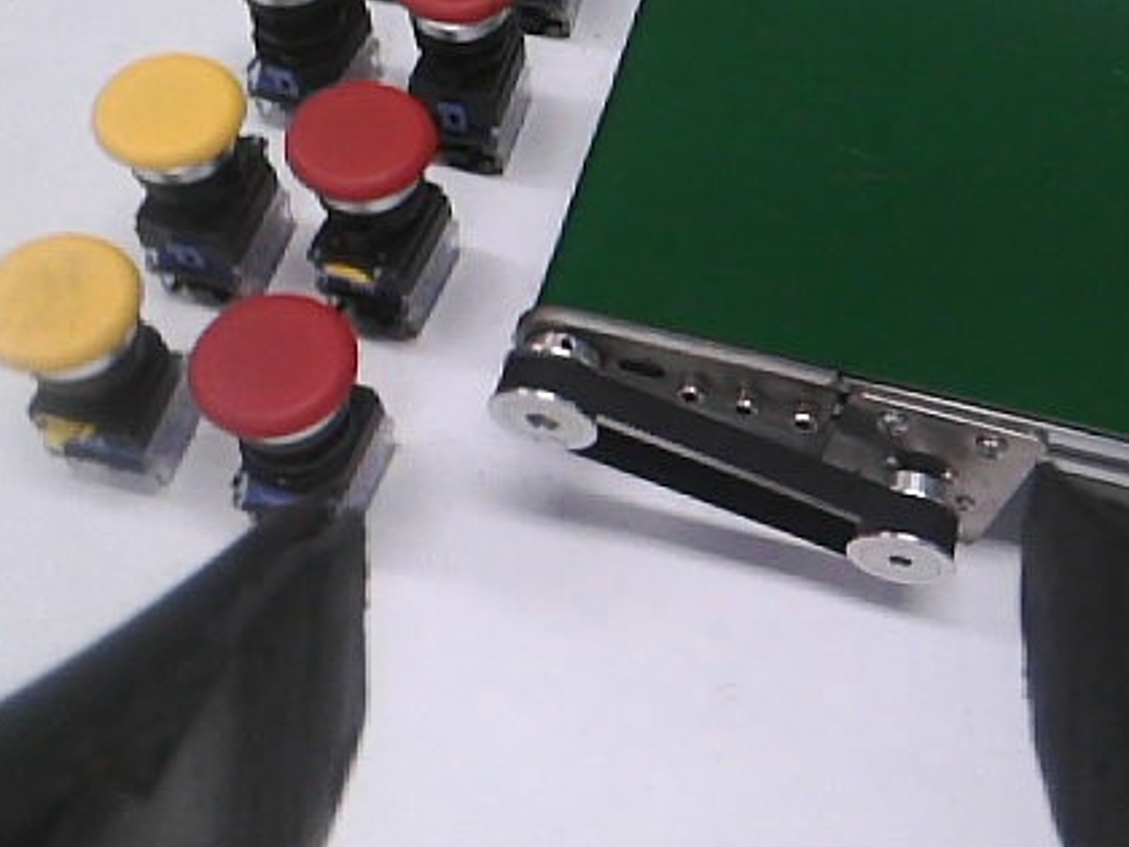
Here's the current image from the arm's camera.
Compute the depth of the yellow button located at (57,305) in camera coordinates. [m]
0.314 m
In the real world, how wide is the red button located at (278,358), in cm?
3.8 cm
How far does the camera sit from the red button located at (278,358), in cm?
31.0 cm
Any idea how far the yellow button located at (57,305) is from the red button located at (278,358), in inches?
2.1 in
